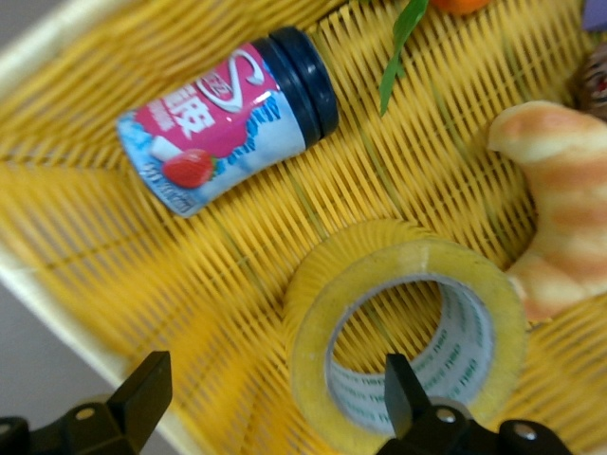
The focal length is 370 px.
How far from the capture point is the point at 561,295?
0.191 metres

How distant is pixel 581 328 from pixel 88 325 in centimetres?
26.0

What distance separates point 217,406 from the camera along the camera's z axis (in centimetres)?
17.4

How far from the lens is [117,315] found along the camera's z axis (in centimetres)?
14.9

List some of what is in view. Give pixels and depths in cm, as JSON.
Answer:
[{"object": "croissant", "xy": [555, 199], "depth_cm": 18.6}, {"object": "tape", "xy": [408, 345], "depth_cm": 22.0}]

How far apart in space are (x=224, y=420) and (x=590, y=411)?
0.627ft

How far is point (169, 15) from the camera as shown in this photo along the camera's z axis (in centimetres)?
12.4

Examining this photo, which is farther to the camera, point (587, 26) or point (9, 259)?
point (587, 26)

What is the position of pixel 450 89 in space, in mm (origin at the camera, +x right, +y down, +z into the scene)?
(75, -73, 191)

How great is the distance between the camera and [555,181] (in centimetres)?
18.2

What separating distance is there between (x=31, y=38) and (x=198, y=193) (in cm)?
6.9

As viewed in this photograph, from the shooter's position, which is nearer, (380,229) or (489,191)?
(380,229)

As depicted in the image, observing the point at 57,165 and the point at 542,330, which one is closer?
the point at 57,165

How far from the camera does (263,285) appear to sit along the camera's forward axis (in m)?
0.201

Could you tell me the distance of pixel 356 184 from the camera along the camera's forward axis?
0.199 metres

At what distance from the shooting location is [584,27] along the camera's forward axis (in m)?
0.188

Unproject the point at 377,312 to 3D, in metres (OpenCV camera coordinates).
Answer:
(0.042, 0.048, 0.213)

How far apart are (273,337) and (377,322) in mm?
61
